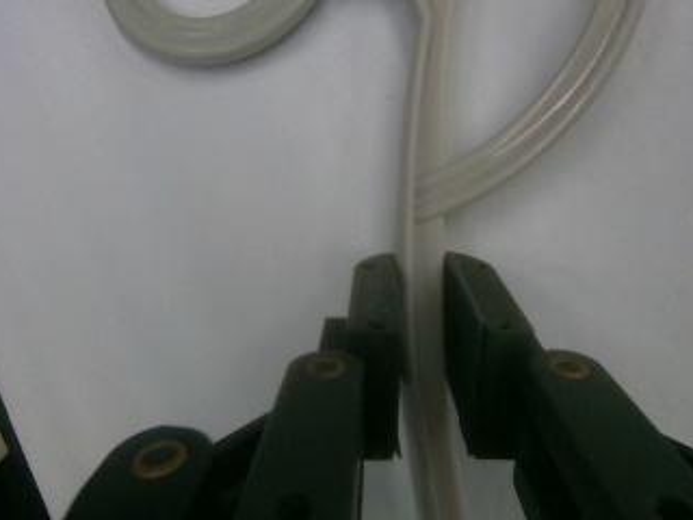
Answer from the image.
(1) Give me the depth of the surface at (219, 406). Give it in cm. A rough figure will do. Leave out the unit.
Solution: 12
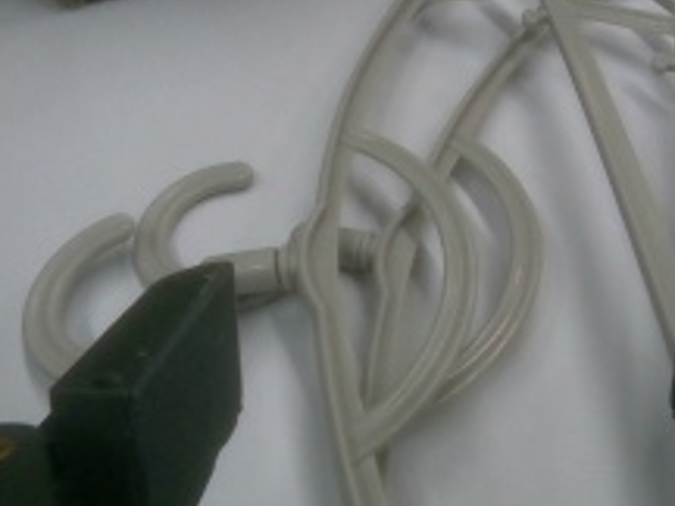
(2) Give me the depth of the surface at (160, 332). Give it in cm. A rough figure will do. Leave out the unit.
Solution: 8
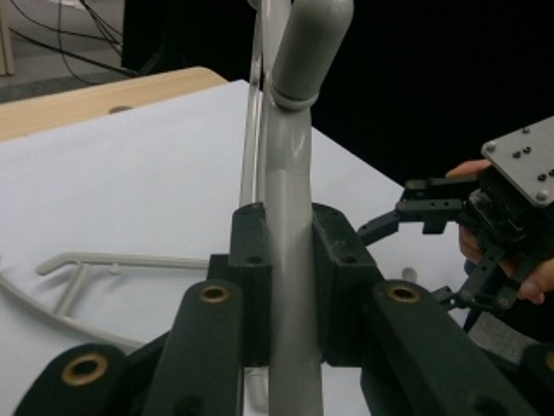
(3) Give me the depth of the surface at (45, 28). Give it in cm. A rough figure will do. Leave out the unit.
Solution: 187
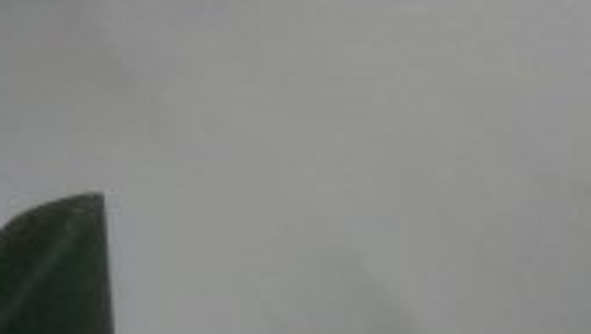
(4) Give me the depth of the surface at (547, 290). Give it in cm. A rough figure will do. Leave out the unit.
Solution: 19
